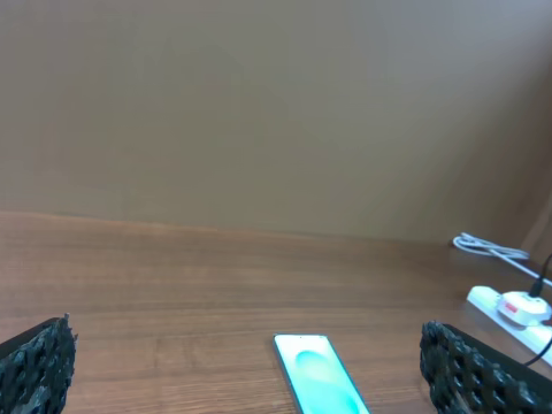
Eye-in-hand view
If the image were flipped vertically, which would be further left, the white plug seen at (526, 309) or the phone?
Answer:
the phone
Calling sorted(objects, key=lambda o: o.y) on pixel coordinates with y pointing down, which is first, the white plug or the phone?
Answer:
the white plug
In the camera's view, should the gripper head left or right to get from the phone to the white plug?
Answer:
right
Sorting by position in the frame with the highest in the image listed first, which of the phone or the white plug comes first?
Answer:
the white plug
